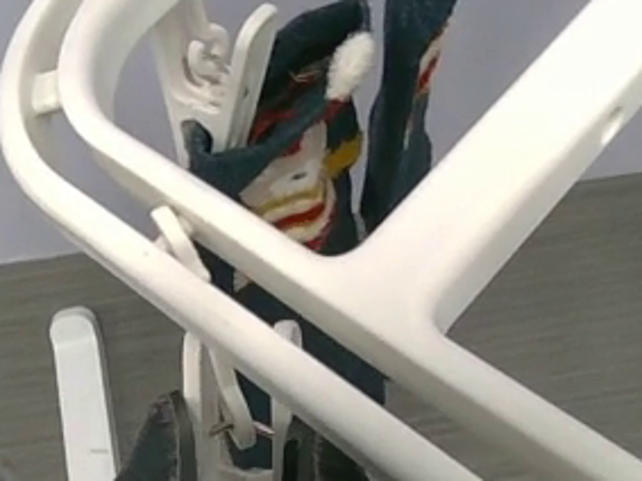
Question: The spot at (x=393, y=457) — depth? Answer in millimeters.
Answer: Around 113 millimeters

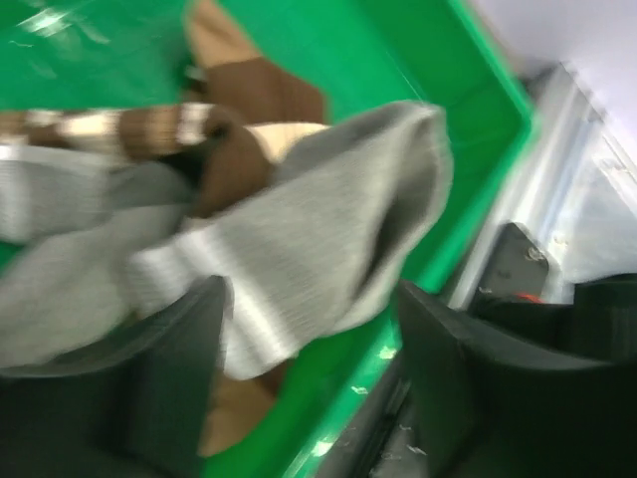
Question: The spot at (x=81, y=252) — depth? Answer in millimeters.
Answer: Around 147 millimeters

